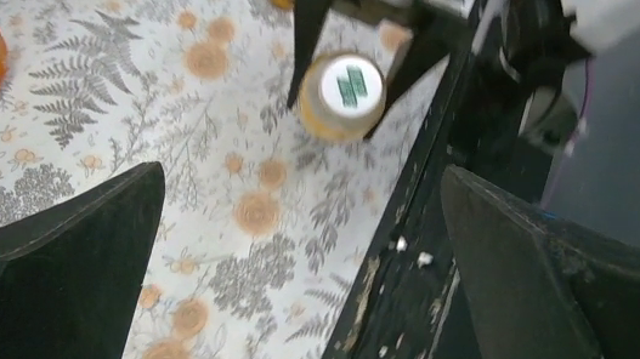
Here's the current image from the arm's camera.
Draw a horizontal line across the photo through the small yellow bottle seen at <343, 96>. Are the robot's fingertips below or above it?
The robot's fingertips appear below the small yellow bottle seen at <343, 96> in the photo.
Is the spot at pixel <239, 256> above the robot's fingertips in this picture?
No.
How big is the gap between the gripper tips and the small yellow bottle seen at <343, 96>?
Estimated at 8.3 cm.
